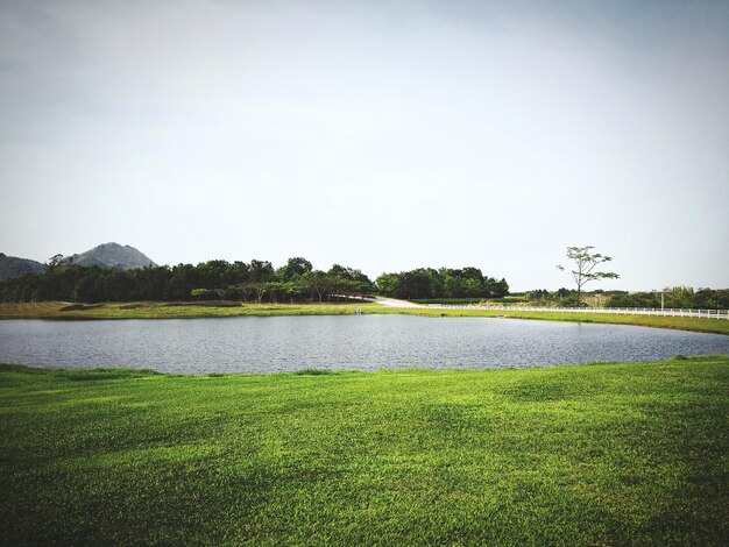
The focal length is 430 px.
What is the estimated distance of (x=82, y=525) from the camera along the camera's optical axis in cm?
591

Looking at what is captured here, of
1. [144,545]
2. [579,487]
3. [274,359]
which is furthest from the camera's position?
[274,359]

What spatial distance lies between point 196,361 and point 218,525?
93.8 feet

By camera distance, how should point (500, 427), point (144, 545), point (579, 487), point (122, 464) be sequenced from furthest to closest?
point (500, 427), point (122, 464), point (579, 487), point (144, 545)

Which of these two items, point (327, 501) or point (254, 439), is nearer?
point (327, 501)

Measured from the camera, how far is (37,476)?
744 centimetres

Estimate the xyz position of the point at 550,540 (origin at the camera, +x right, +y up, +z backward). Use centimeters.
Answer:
(233, -335, -541)

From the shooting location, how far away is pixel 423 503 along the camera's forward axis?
20.6 feet

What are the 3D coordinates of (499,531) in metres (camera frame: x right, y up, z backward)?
(1.74, -3.34, -5.59)

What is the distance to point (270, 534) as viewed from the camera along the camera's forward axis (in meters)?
5.57

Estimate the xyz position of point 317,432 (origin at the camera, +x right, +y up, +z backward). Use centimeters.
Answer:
(-104, -352, -954)

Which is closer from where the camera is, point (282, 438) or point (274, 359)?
point (282, 438)

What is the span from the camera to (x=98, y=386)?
1684cm

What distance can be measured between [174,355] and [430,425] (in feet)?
103

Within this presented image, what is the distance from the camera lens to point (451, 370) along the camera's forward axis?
22.4 metres

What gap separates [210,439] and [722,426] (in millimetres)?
11061

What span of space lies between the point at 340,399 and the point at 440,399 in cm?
294

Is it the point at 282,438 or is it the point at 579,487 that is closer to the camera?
the point at 579,487

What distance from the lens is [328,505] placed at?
20.4ft

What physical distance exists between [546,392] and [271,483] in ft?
30.9

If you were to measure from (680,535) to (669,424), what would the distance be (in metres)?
4.89

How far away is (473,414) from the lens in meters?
10.8

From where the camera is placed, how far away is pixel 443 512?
6.02 meters
